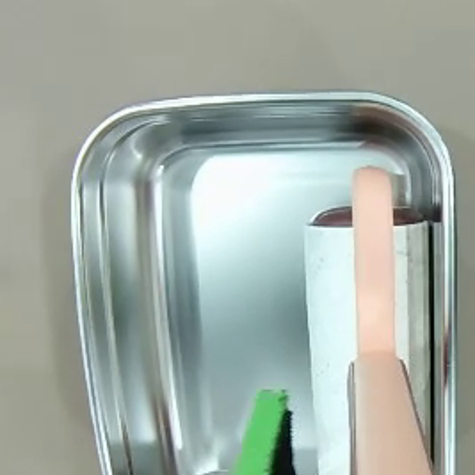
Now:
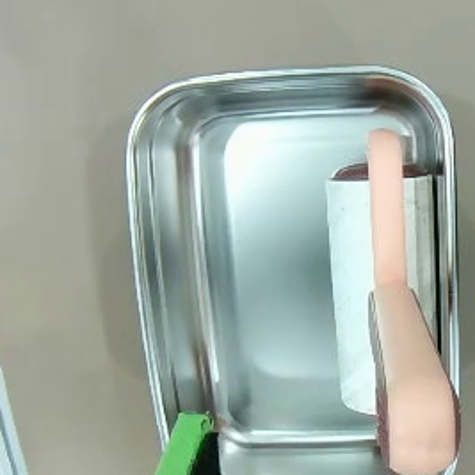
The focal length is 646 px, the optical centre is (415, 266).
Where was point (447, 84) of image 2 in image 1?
[447, 115]
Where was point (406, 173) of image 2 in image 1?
[397, 219]
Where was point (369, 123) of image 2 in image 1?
[356, 159]
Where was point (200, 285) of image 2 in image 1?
[161, 339]
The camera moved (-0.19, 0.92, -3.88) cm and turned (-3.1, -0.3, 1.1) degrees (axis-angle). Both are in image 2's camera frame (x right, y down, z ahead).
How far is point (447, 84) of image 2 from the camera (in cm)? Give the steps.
Match in image 1: (447, 115)
Lens distortion: small
Without the rotation = (447, 115) rotated by (3.1, 0.3, -1.1) degrees = (448, 77)
Shift in y = 77 - 84 = -7 px, too small to triangulate
Estimated depth ~ 28.8 cm
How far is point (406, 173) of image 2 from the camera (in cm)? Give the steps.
Match in image 1: (397, 219)
Lens distortion: small
Without the rotation = (397, 219) rotated by (3.1, 0.3, -1.1) degrees = (399, 184)
Shift in y = 184 - 173 = 11 px
Pixels from centre = 184 - 266 = -82 px
Depth = (focal length * move down - pixels from centre * move ahead) / shift = (646 * 0.92 - (-82) * (-3.88)) / 11 = (594.32 - 318.16) / 11 = 276.16 / 11 = 25.1 cm
